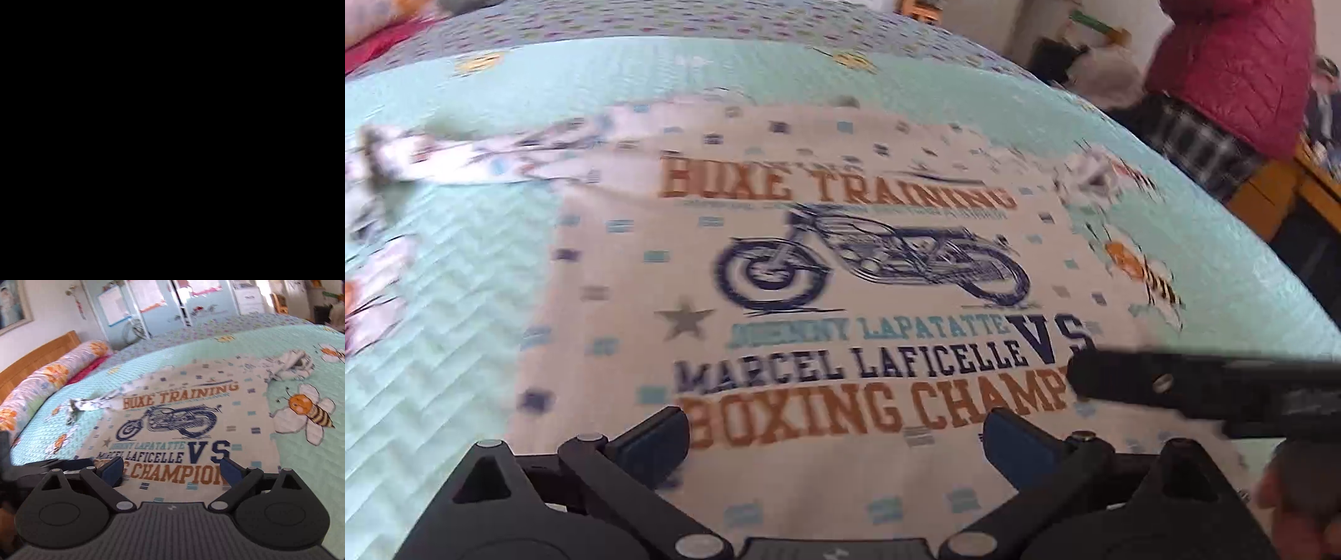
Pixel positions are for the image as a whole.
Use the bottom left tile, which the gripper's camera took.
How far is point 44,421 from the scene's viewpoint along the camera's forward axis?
602mm

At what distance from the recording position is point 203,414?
0.257m

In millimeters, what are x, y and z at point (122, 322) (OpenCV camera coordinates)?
(-780, -1511, 2052)

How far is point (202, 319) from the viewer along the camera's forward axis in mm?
1891

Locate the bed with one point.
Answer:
(302, 473)

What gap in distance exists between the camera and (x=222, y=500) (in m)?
0.060

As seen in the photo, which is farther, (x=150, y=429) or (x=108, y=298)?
(x=108, y=298)

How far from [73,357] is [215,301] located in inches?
73.10

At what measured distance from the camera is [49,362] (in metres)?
1.161

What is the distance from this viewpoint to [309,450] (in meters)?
0.137

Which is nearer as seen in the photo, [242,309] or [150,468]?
[150,468]

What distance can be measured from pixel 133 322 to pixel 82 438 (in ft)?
7.595

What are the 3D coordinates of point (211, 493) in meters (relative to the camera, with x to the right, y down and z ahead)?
(0.039, 0.076, 0.152)

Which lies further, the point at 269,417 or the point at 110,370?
the point at 110,370

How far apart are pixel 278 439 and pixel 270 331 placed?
627mm

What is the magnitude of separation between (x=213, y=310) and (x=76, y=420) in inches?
85.34

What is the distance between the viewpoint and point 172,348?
729 mm

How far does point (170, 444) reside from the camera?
0.750 feet
